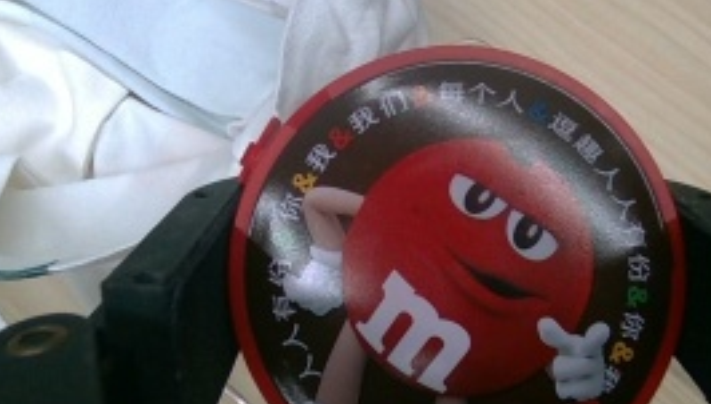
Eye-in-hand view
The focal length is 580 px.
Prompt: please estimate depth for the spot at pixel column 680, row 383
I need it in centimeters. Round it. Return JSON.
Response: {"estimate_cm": 28}

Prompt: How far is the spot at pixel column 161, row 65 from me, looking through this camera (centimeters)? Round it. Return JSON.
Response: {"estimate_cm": 28}

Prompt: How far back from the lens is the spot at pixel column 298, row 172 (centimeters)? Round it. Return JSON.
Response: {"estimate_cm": 8}

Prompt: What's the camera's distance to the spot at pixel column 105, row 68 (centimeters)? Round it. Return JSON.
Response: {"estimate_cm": 27}

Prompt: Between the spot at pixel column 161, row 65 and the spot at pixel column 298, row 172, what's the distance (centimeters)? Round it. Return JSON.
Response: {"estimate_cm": 23}

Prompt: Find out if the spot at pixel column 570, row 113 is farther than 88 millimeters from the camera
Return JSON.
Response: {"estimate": false}

